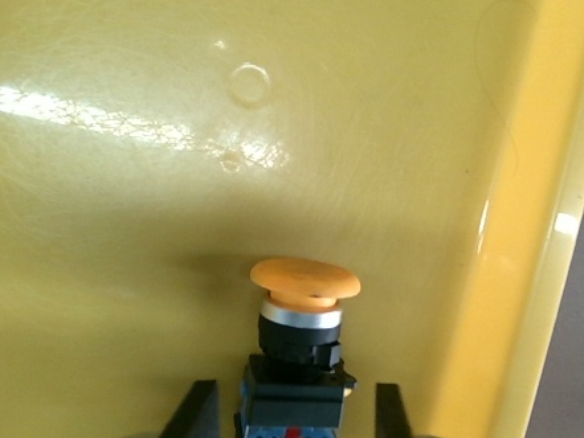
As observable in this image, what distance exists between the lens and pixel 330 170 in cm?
19.9

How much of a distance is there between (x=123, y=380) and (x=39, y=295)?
4.2 cm

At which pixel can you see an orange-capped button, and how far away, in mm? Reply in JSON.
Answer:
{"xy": [299, 363], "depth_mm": 175}

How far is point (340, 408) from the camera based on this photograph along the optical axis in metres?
0.176

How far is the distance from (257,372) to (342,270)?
0.152 feet

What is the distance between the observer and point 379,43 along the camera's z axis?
0.198 meters

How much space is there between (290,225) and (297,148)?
0.029 m

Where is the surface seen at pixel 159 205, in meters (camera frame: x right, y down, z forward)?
(-0.048, -0.005, 0.190)

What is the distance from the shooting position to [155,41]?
186 millimetres

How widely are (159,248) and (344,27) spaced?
4.27 inches

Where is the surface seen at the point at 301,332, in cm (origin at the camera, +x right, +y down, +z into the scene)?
(0.3, 3.9, 17.4)

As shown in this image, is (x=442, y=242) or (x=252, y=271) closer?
(x=252, y=271)

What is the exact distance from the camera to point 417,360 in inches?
8.31

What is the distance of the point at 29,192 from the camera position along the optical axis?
182 millimetres

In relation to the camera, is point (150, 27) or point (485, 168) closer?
point (150, 27)

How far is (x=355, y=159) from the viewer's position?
0.657ft

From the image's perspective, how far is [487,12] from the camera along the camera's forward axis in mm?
205
